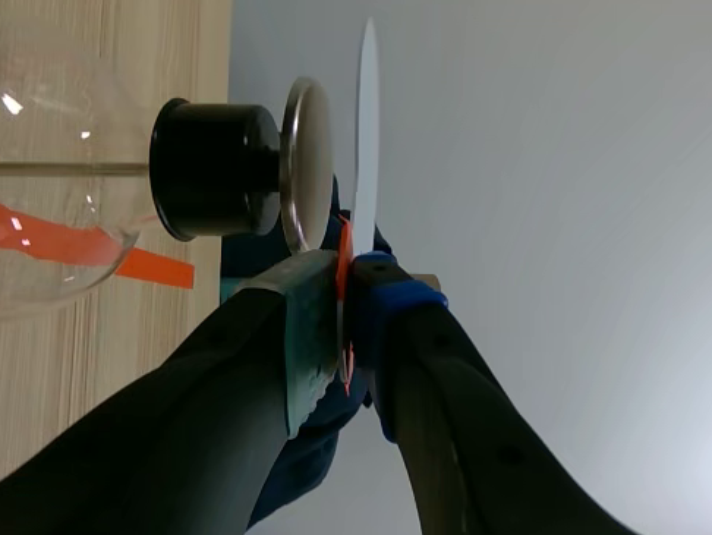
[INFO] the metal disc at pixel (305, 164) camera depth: 5.8 inches
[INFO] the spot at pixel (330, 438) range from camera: 24.8 inches
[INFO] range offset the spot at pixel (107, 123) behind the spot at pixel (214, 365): 10.3 inches
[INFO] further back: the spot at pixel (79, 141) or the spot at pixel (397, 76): the spot at pixel (397, 76)
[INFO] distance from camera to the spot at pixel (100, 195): 13.3 inches
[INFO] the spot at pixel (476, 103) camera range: 37.4 inches
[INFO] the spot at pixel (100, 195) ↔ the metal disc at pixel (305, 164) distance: 9.1 inches
